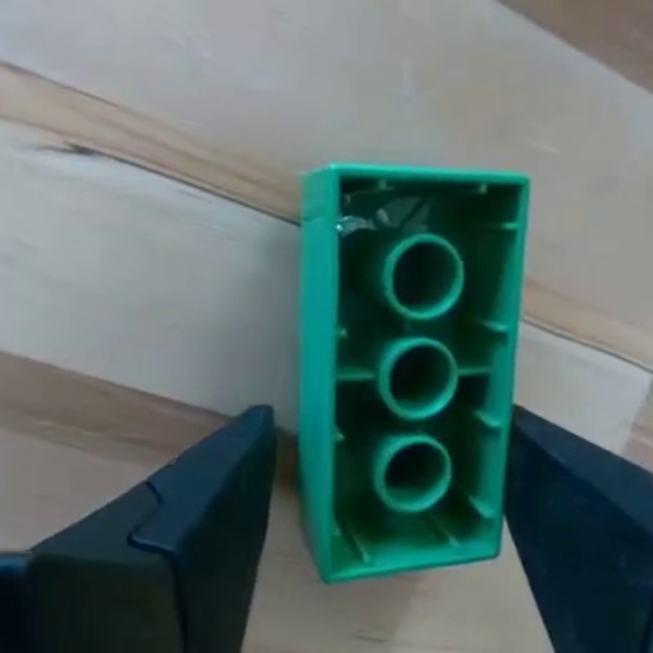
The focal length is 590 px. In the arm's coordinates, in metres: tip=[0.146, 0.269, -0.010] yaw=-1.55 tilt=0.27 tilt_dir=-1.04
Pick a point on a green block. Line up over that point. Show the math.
Green block: at (416, 392)
Spot straight below the gripper: (389, 427)
Offset right in the picture: about 0.000 m
Offset up in the picture: about 0.011 m
Picture right, in the arm's axes = (cos(yaw), sin(yaw)) = (cos(-1.55), sin(-1.55)) = (0.021, -1.000)
Picture up, in the arm's axes = (-sin(yaw), cos(yaw)) = (1.000, 0.021)
Move = offset right * picture right + offset up * picture up = 0.000 * (0.021, -1.000) + 0.011 * (1.000, 0.021) = (0.011, 0.000) m
Goal = tip + move = (0.146, 0.269) + (0.011, 0.000) = (0.157, 0.269) m
Distance to move = sqrt(0.011^2 + 0.000^2) = 0.011 m
Already lined up (within 0.02 m)? 0.011 < 0.02, so yes
